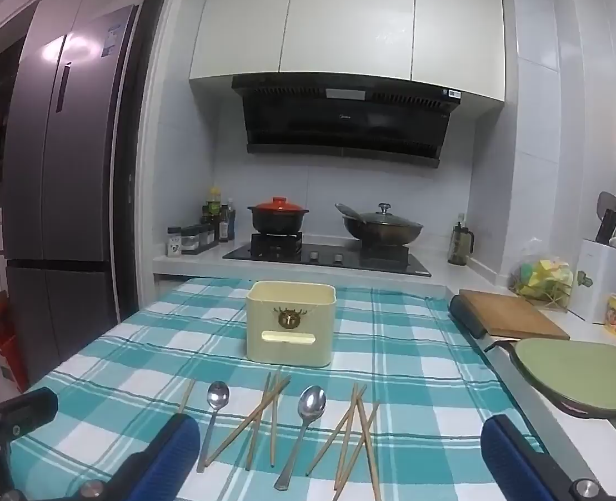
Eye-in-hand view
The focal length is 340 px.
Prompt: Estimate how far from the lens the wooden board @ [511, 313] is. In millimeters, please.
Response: 726 millimeters.

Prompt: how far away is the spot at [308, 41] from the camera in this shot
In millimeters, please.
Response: 1162 millimeters.

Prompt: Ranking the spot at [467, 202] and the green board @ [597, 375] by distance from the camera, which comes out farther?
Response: The spot at [467, 202].

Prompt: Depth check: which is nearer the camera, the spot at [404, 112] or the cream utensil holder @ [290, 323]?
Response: The cream utensil holder @ [290, 323].

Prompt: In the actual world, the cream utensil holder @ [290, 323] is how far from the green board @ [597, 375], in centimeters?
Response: 58.5 centimeters.

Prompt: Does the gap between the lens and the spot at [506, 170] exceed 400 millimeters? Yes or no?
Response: Yes.

